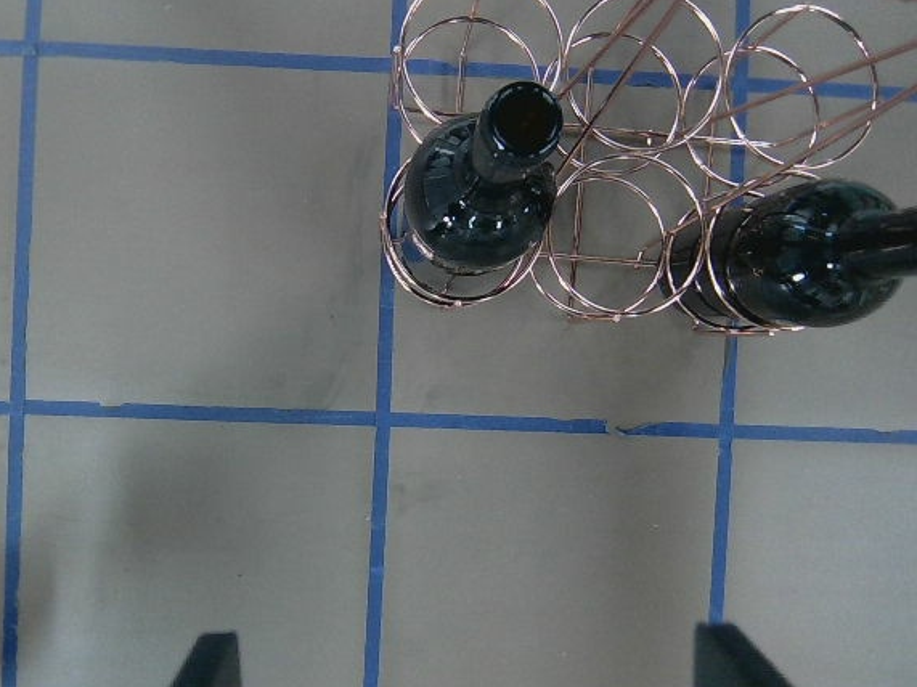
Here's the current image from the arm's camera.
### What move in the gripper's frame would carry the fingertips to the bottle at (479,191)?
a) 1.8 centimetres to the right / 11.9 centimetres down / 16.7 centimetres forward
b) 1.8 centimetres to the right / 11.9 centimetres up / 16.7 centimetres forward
b) 1.8 centimetres to the right / 11.9 centimetres up / 16.7 centimetres forward

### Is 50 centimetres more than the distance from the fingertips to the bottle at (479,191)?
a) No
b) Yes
b) Yes

